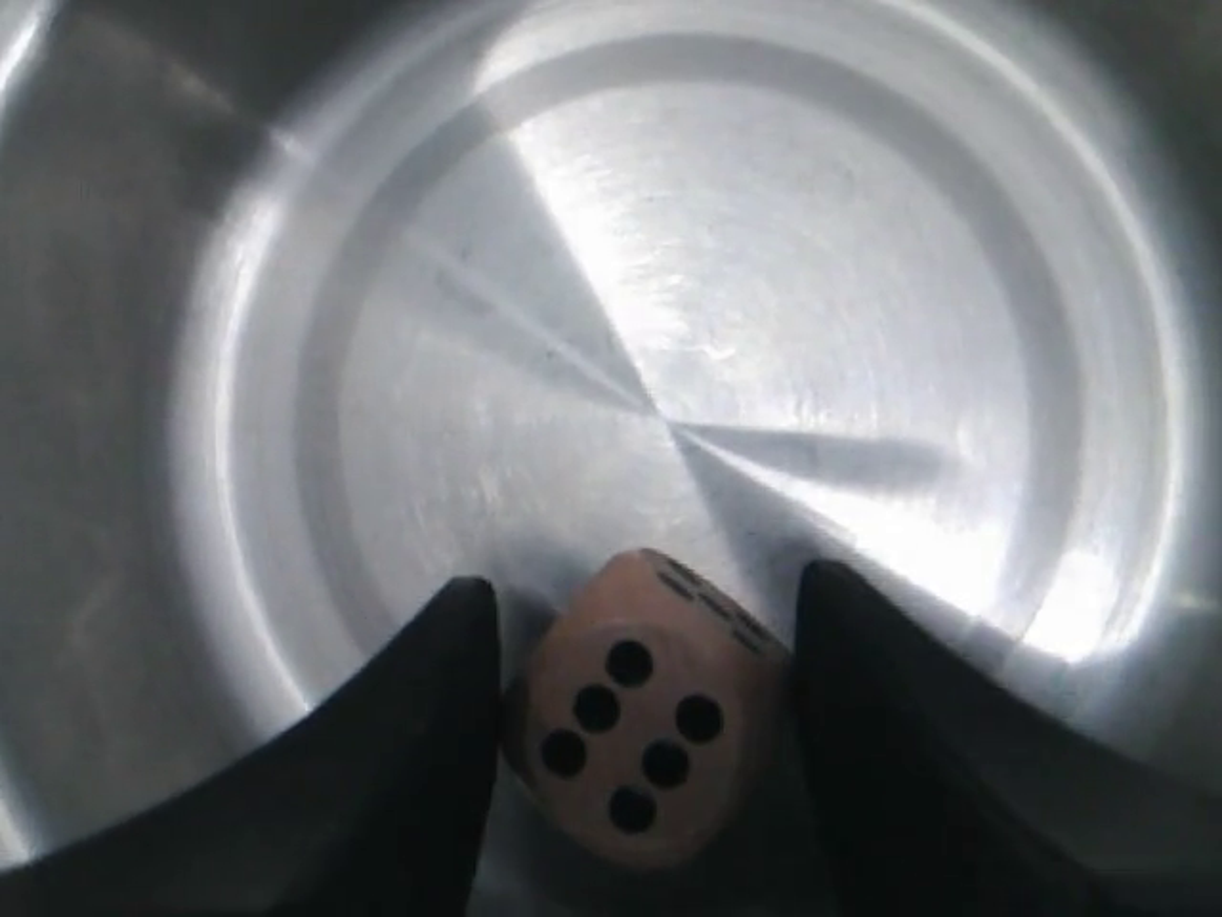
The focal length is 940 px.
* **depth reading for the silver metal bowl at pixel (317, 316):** 14.8 cm
